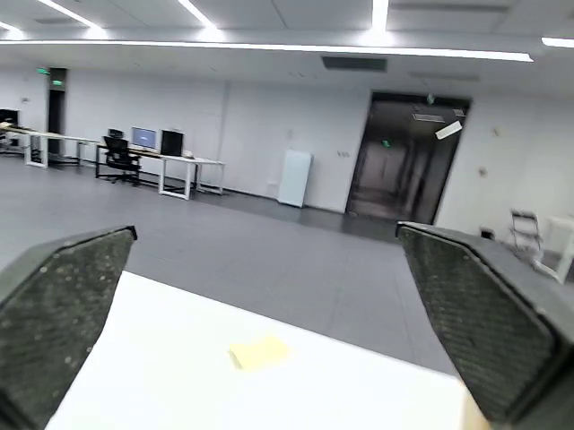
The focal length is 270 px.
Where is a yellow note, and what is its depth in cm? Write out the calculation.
Pixel: (258, 352)
Endpoints: (232, 360), (288, 347)
Apparent size = sqrt((288 - 232)**2 + (360 - 347)**2) = 57 px
Real size ~ 9.2 cm
Depth = focal length * real size / apparent size = 270 * 9.2 / 57 = 43.6 cm
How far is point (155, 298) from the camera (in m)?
0.519
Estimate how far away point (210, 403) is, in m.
0.323
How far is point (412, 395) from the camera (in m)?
0.379
